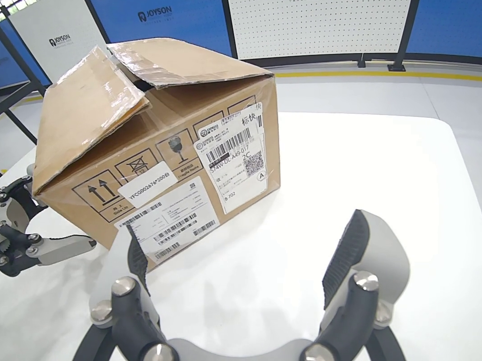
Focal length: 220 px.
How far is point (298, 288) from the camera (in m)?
0.25
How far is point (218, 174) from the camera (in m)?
0.25
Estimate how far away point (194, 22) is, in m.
1.97
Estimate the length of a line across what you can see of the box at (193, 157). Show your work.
Physical span ~ 27.9 cm
Edge pixels: (38, 138), (279, 168)
Apparent span = sqrt((279 - 38)**2 + (168 - 138)**2) = 243 px
